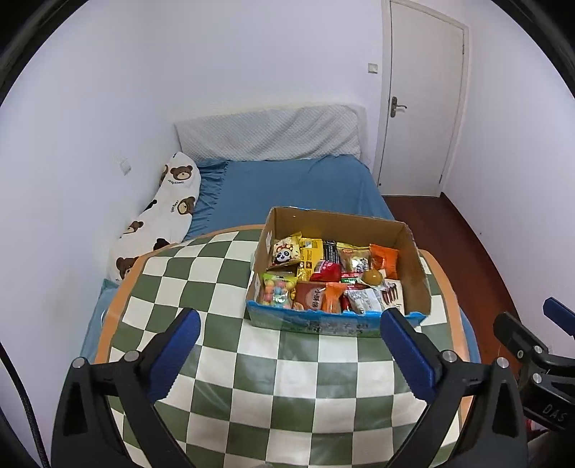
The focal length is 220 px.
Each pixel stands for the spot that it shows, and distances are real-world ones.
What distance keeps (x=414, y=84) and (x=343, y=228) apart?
1.793m

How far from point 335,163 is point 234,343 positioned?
1420 millimetres

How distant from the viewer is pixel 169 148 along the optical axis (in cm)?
140.5

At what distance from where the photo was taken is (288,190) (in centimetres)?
127.1

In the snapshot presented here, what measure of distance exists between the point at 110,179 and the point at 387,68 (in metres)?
2.034

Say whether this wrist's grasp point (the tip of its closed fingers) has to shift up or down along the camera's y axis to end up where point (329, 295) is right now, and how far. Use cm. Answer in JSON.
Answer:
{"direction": "down", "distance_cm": 6.1}

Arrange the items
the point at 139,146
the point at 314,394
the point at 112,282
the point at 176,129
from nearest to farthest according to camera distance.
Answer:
the point at 314,394, the point at 112,282, the point at 139,146, the point at 176,129

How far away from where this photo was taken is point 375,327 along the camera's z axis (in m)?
0.345

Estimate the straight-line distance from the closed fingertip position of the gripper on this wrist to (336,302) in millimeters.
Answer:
295

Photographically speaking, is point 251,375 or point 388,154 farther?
point 388,154

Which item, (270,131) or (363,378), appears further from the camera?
(270,131)

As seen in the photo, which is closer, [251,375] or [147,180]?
[251,375]

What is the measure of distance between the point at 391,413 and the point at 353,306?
23.3 cm

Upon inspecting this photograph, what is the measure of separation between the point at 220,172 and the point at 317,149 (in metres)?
0.731

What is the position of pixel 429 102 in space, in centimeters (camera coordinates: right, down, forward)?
(128.0, -127.7, 138.4)

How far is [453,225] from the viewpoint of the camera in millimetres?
1871

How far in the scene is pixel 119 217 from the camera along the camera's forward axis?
92.1 centimetres

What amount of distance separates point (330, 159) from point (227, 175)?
75.4 cm

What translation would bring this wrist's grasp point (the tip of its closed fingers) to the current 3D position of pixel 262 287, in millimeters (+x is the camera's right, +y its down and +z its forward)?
(-50, 51, 310)

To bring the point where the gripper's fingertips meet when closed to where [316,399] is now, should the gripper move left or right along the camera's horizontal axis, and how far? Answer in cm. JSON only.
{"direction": "right", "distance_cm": 5.0}

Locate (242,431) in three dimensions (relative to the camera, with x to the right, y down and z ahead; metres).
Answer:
(-0.080, 0.328, 0.282)

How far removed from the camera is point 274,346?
378 mm

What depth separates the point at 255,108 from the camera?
4.708 feet

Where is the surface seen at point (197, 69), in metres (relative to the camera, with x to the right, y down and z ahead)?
(-0.661, -1.278, 1.139)

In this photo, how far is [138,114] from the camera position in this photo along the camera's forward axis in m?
0.982

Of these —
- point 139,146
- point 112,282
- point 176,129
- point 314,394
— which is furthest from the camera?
point 176,129

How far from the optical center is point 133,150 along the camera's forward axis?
1.003 metres
